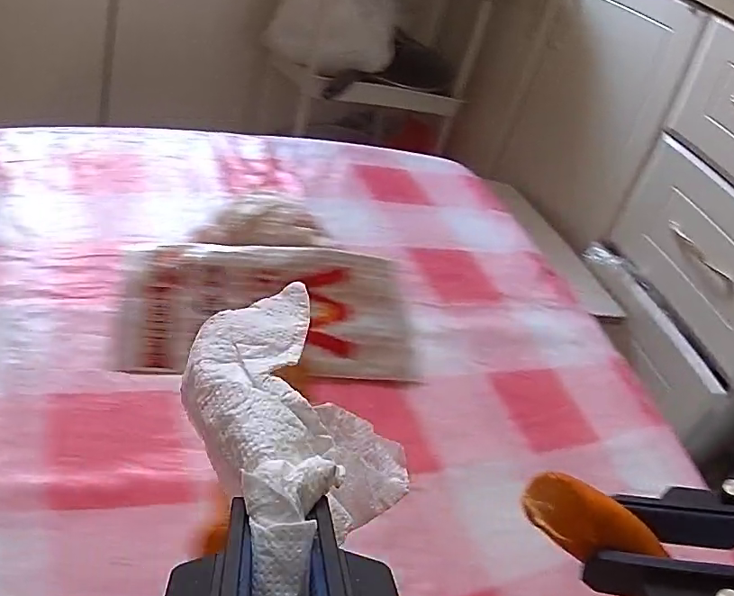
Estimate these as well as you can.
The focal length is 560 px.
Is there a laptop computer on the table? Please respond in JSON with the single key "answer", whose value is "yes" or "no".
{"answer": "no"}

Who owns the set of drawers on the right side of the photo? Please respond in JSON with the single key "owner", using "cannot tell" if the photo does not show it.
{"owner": "cannot tell"}

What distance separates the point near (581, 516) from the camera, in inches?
5.8

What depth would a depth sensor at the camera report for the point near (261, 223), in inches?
10.9

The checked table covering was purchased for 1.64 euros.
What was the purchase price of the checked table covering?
1.64 euros

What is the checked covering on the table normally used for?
It is normally used to protect and decorate the surface of a table.

